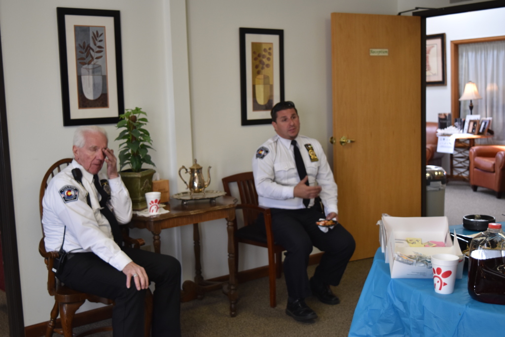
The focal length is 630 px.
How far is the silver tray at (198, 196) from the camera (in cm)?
408.8
